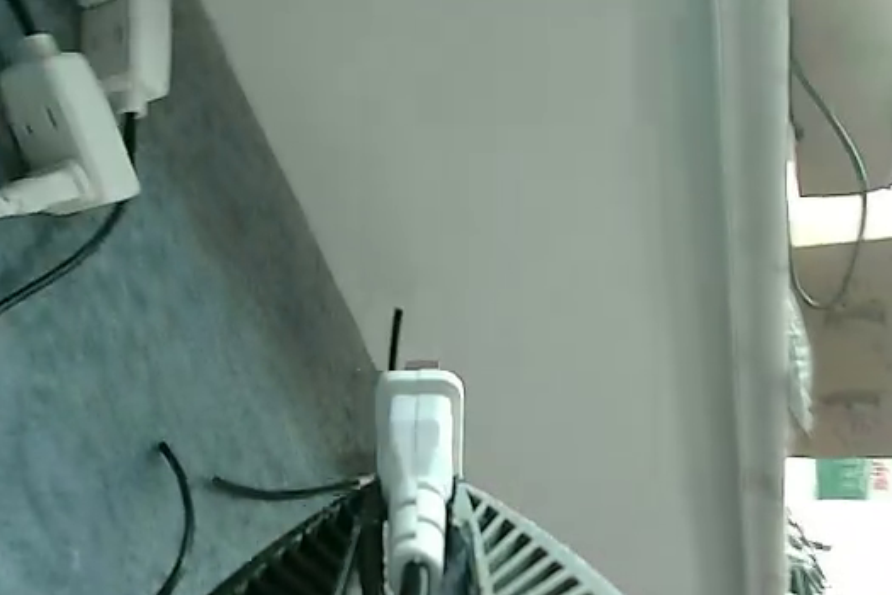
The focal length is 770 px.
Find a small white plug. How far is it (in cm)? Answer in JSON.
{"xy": [420, 405], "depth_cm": 13.7}
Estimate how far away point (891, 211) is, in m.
0.465
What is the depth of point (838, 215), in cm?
47.6
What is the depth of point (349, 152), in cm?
43.0
